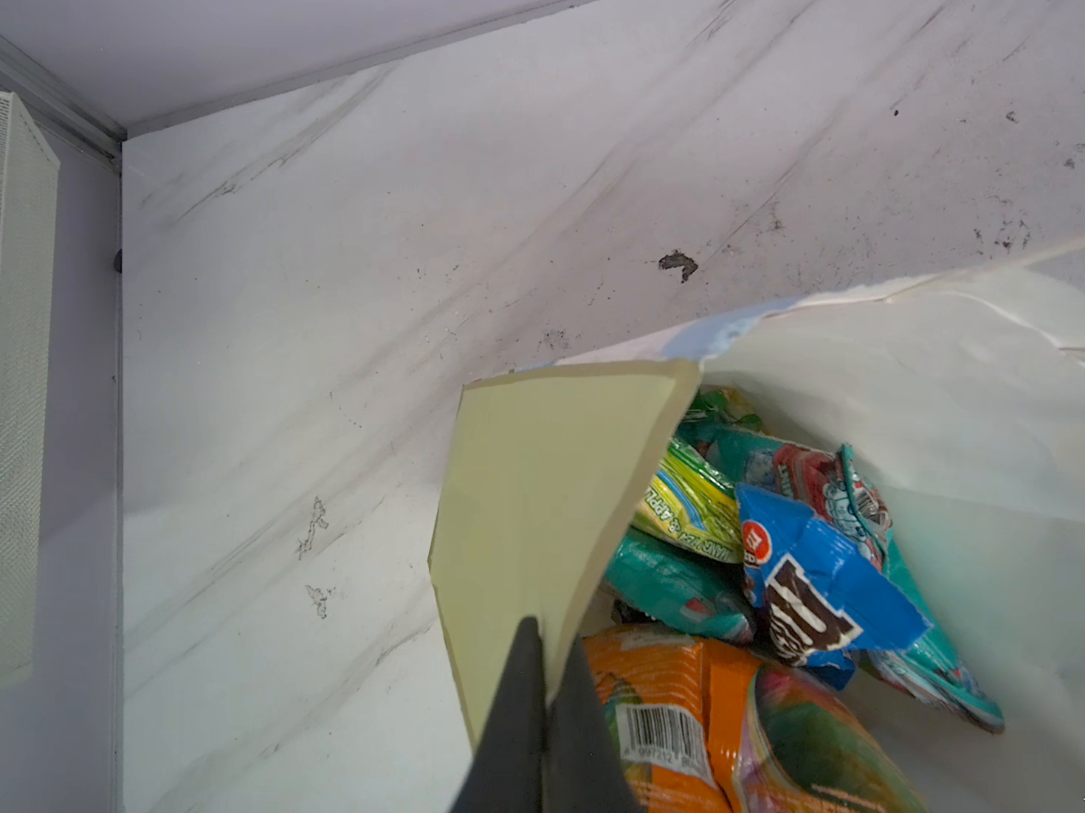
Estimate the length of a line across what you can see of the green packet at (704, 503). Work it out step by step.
Real size ≈ 3.3 cm
Edges: (682, 547), (720, 473)
Apparent size = √((720 − 682)² + (547 − 473)²) = 83 px
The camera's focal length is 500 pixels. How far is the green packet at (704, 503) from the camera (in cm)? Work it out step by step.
Distance from the camera = focal length × real size ÷ apparent size = 500 × 3.3 ÷ 83 = 19.9 cm
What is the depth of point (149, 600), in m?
0.425
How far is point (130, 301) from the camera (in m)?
0.490
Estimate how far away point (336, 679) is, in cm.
39.2
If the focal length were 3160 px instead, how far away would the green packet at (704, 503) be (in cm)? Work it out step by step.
Distance from the camera = focal length × real size ÷ apparent size = 3160 × 3.3 ÷ 83 = 125.6 cm
